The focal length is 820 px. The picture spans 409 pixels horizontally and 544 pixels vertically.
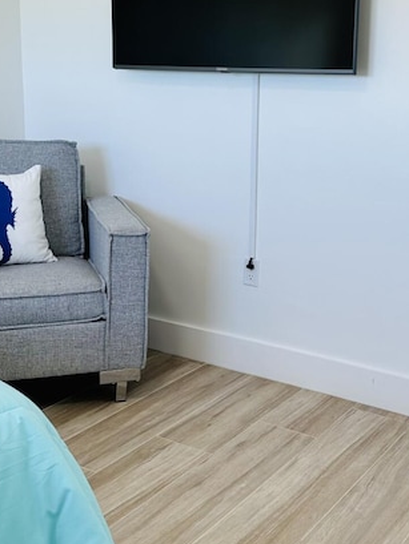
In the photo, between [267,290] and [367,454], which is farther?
[267,290]

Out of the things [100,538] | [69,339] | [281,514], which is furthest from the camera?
[69,339]

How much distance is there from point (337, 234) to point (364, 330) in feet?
1.27

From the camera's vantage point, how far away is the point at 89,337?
124 inches

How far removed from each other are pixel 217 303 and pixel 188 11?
125cm

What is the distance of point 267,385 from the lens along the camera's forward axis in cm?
344

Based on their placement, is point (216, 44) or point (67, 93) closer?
point (216, 44)

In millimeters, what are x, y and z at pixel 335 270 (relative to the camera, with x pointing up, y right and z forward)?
(7, 517, 3219)

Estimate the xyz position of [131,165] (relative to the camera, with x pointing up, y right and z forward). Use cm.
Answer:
(49, -33, 373)

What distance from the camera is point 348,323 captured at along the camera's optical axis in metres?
3.23

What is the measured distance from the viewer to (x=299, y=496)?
2.59 metres

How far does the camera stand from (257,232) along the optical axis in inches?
134

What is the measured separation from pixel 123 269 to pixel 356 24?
1.24m

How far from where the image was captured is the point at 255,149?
331cm

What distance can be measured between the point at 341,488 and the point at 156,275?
4.85 feet

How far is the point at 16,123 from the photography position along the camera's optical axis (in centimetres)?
405

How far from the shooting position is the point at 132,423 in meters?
3.08

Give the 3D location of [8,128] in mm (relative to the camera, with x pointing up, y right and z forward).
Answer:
(706, -954, 4010)

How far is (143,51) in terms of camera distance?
11.4ft

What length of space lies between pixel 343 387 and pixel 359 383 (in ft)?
0.25

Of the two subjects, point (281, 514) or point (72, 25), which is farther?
point (72, 25)

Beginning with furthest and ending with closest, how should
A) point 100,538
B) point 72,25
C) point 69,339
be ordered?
point 72,25, point 69,339, point 100,538

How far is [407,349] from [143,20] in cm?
174
